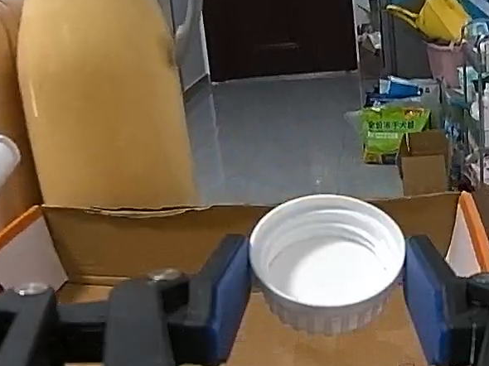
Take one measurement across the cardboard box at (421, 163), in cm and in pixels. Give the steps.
Actual span ≈ 18.1 cm
Opposite edges: (398, 163), (449, 163)
Span in the image = 449 − 398 = 51 px
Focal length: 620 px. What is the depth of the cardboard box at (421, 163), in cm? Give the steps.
Distance from the camera = focal length × actual span ÷ span in the image = 620 × 18.1 ÷ 51 = 220.0 cm
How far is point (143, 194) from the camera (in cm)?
48.3
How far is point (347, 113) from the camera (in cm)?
375.2
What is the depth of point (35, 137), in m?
0.473
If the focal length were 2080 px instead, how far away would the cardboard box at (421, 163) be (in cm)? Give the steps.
Distance from the camera = focal length × actual span ÷ span in the image = 2080 × 18.1 ÷ 51 = 738.2 cm
